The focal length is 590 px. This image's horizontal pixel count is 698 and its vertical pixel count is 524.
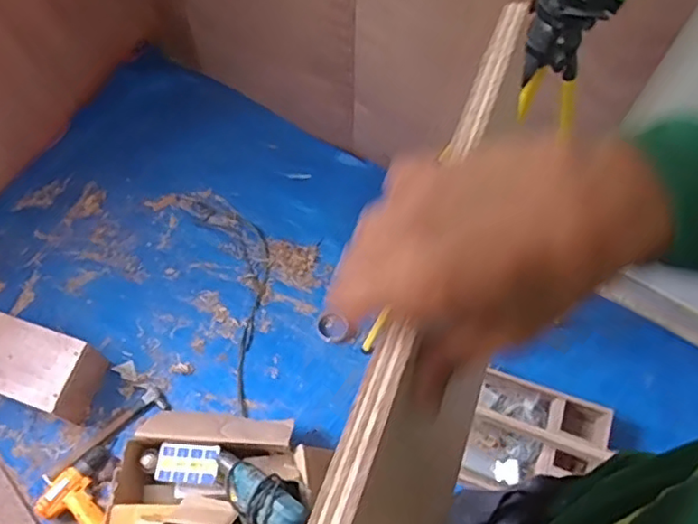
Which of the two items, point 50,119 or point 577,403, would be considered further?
point 50,119

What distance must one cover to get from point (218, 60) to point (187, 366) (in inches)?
35.17

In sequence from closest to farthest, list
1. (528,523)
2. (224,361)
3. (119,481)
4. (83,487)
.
1. (528,523)
2. (119,481)
3. (83,487)
4. (224,361)

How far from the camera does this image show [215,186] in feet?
5.461

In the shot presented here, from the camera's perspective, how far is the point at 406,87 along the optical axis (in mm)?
1390

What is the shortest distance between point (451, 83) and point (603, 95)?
0.336 meters

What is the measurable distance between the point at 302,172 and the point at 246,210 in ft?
0.648

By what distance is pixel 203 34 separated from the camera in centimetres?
166.2

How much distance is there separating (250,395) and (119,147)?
81.5 centimetres

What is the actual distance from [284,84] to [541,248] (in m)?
1.498

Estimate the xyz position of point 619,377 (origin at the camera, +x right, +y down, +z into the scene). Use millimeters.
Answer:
(636, 271, 1424)

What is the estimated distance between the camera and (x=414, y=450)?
0.721 m

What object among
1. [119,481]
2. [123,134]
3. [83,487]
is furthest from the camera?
[123,134]

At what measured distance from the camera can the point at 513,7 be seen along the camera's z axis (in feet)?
1.414

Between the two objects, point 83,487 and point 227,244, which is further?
point 227,244

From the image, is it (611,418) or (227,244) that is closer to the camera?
(611,418)

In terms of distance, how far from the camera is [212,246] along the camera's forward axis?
159.2 centimetres

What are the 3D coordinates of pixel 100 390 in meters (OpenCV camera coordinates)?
(-0.613, 0.318, 1.419)

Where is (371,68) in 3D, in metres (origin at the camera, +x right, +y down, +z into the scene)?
(0.052, -0.461, 1.403)

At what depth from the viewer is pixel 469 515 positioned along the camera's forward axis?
82.1cm

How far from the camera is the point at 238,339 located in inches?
58.62

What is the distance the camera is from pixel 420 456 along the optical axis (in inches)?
28.29

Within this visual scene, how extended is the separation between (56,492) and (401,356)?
1.284 meters
